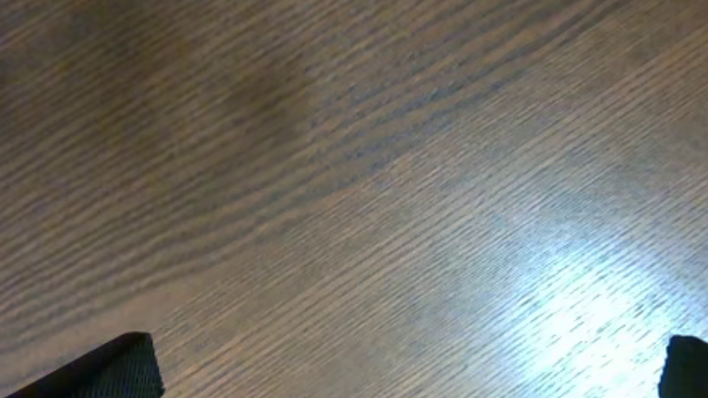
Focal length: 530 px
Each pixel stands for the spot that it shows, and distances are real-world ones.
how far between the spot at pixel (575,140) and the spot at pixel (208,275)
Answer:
Roughly 13.8 cm.
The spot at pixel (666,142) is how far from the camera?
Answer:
Roughly 19.0 cm.
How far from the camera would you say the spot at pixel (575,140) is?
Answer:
Roughly 18.7 cm.
